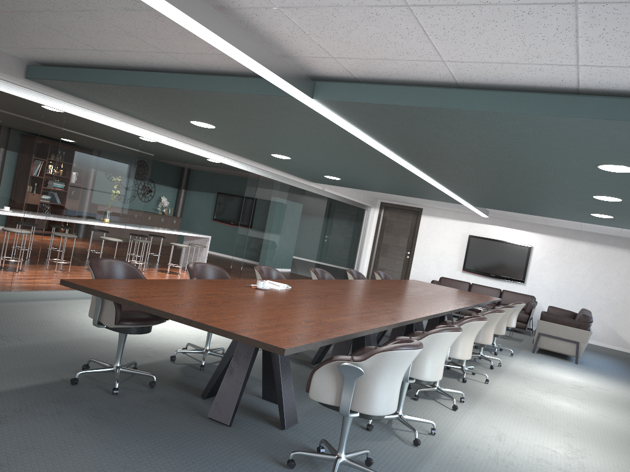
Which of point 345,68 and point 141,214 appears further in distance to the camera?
point 141,214

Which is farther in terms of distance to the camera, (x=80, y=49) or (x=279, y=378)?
(x=80, y=49)

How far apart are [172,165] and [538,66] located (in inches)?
534

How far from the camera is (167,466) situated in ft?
8.31

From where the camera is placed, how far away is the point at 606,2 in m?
1.92

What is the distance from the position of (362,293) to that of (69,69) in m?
3.19

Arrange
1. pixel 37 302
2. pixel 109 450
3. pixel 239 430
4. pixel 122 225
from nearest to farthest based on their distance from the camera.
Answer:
pixel 109 450
pixel 239 430
pixel 37 302
pixel 122 225

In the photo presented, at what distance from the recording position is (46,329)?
444 cm

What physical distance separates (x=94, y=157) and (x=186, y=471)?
4.11m

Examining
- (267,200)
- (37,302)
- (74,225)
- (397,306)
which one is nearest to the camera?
(397,306)

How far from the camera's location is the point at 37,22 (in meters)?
3.54

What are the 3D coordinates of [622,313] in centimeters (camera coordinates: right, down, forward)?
(601, 152, 1064)

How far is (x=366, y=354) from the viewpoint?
255cm

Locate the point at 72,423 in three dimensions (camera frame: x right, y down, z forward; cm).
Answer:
(-124, 96, 279)

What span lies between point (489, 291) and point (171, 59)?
8812mm

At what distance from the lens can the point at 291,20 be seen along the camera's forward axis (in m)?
2.65

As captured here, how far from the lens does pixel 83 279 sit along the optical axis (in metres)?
2.95

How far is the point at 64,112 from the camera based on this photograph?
5.32 meters

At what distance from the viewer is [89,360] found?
3610 mm

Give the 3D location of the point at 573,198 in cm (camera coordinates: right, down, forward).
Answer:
(268, -39, 567)

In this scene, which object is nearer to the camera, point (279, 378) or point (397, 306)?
point (279, 378)

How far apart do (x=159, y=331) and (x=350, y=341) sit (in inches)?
71.0

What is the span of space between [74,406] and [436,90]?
107 inches
